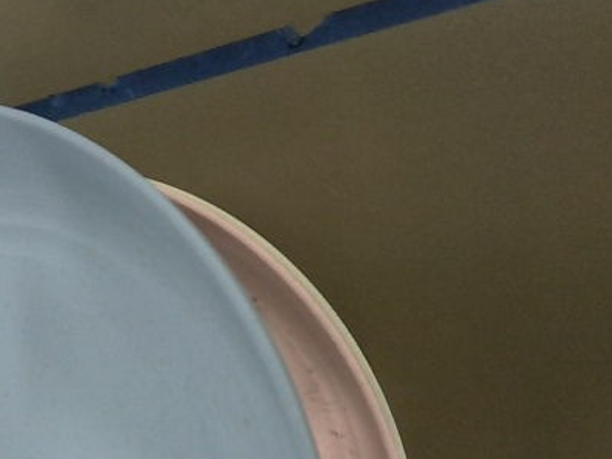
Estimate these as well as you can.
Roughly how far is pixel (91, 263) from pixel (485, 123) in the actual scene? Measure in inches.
4.9 in.
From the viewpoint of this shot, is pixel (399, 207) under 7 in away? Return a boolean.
False
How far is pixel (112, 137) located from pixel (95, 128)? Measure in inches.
0.3 in.
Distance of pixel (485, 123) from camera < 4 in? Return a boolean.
False
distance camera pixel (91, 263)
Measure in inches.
7.6 in.
